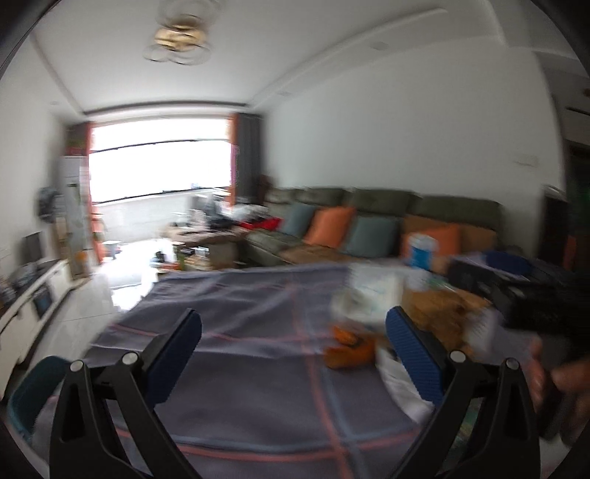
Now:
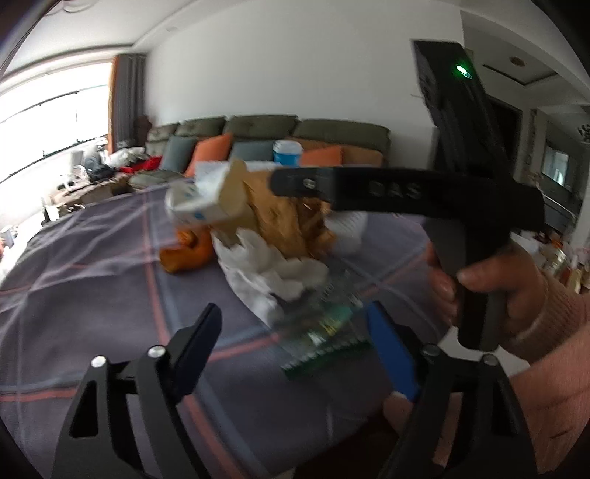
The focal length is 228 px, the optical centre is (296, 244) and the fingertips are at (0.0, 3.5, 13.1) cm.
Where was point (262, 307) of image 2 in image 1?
[415, 409]
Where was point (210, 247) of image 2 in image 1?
[371, 352]
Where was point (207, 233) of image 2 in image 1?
[370, 340]
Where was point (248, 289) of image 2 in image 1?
[409, 396]
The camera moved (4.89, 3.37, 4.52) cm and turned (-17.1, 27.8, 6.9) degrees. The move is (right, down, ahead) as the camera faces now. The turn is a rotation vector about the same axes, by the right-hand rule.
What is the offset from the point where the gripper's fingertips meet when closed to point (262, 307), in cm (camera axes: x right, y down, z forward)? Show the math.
Same point in image 1: (415, 409)
Lens distortion: too large to triangulate
Estimated depth: about 14.2 cm
Right of the camera = (x - centre x) * depth / focal length = (262 - 296) * 14.2 / 228 = -2.1 cm
Down from the camera = (y - centre y) * depth / focal length = (307 - 244) * 14.2 / 228 = 3.9 cm
From the fingertips = (right, down, depth) - fingertips = (-2.1, 3.9, 14.2) - (0.0, 3.5, 13.1) = (-2.1, 0.4, 1.1) cm
Would the fingertips close on that exact spot? maybe
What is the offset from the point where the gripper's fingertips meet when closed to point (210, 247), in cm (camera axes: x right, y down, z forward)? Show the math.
Same point in image 1: (371, 352)
Lens distortion: too large to triangulate
Estimated depth: about 19.9 cm
Right of the camera: about -7.9 cm
Down from the camera: about 0.2 cm
From the fingertips = (right, down, depth) - fingertips = (-7.9, 0.2, 19.9) - (0.0, 3.5, 13.1) = (-7.9, -3.3, 6.8) cm
Would the fingertips close on that exact spot? no
